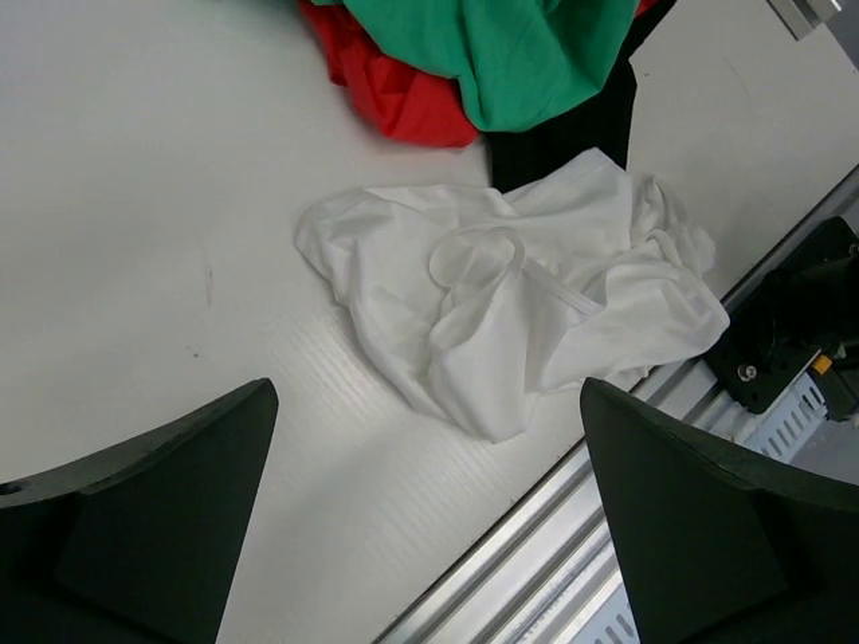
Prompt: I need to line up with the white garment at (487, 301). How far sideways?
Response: Just about 1.4 inches to the right.

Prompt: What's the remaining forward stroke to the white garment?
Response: Around 5.3 inches to go.

